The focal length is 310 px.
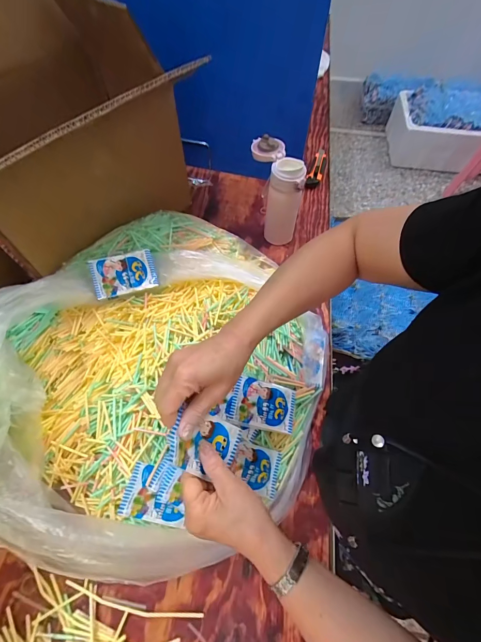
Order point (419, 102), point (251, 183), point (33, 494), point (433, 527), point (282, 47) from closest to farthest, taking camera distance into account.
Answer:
point (433, 527), point (33, 494), point (282, 47), point (251, 183), point (419, 102)

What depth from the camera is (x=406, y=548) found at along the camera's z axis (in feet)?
0.744

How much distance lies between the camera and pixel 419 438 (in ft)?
0.791

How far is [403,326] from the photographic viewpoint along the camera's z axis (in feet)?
2.568

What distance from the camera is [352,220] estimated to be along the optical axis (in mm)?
357

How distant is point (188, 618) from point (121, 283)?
49.4 centimetres

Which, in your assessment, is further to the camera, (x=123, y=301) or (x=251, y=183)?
(x=251, y=183)

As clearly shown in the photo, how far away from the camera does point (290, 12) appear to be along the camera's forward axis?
359 millimetres

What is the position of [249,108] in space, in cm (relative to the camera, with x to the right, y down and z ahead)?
(1.9, -48.0, 70.0)

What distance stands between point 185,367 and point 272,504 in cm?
27.9

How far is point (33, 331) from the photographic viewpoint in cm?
56.7

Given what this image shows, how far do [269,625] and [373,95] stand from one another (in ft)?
8.586

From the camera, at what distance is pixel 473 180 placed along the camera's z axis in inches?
64.80

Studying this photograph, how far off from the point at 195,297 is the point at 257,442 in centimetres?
26.6

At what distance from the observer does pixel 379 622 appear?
11.11 inches

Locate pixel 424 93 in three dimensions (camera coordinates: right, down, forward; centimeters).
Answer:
(100.6, -124.4, 169.0)

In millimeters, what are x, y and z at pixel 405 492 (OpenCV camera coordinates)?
(130, 135, 243)

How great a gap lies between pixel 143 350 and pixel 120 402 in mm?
88

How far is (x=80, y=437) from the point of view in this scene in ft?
1.512

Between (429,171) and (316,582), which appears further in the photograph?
(429,171)

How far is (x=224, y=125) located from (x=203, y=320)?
1.781 ft

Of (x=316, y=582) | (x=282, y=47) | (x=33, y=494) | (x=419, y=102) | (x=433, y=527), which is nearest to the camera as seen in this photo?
(x=433, y=527)

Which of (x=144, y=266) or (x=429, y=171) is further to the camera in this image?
(x=429, y=171)
